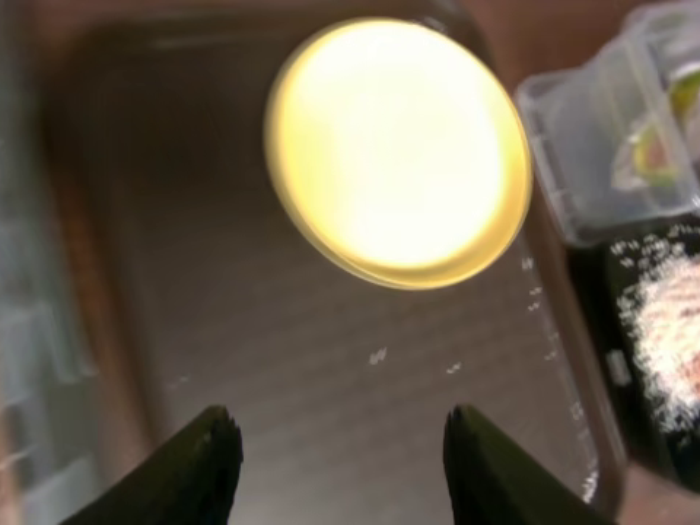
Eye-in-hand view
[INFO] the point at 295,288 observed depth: 29.5 centimetres
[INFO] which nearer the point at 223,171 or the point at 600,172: the point at 223,171
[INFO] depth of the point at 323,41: 31.5 centimetres
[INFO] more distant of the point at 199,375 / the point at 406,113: the point at 406,113
